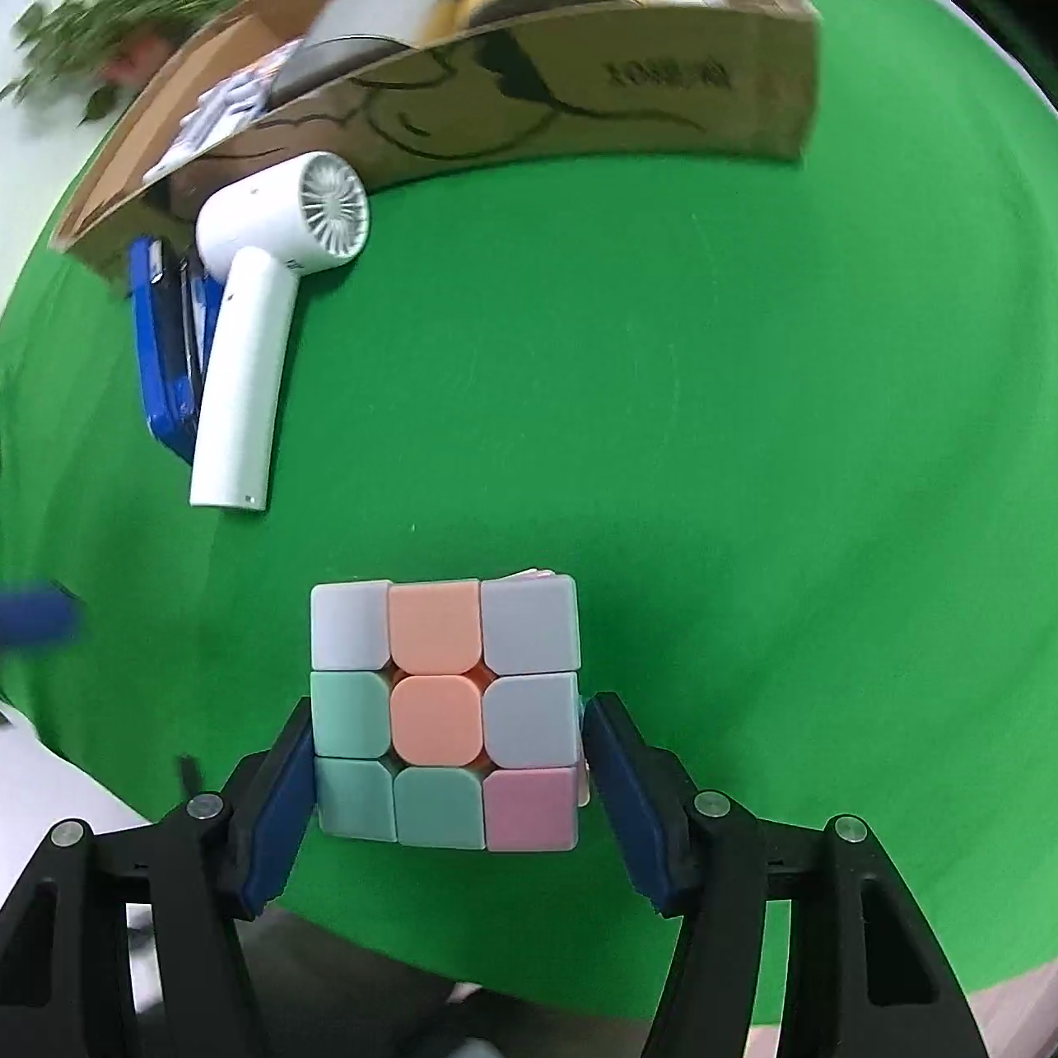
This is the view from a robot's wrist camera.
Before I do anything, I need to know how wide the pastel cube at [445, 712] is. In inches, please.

0.7

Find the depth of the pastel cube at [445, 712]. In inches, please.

3.7

